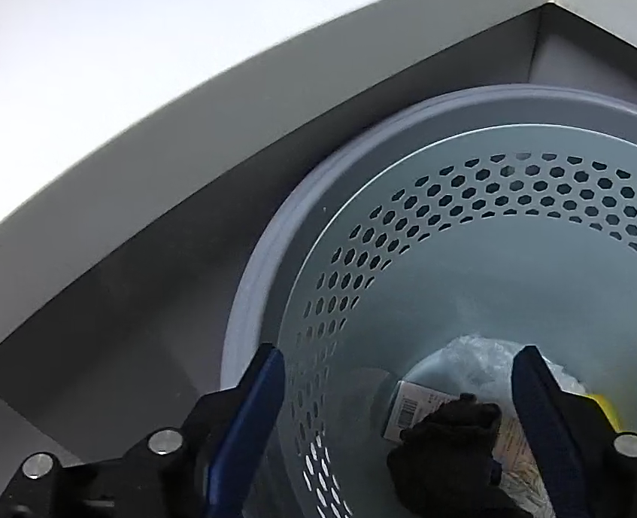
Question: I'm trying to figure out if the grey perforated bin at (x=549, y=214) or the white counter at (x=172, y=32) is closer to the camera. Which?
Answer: white counter

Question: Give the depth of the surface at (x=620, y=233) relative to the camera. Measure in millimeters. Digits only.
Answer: 236

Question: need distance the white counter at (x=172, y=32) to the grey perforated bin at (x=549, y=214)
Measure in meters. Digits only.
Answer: 0.230

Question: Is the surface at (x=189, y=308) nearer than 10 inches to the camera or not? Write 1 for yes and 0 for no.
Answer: 1

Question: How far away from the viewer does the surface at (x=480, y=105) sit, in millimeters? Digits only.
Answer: 197

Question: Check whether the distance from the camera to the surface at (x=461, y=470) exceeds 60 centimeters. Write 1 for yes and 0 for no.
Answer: 0

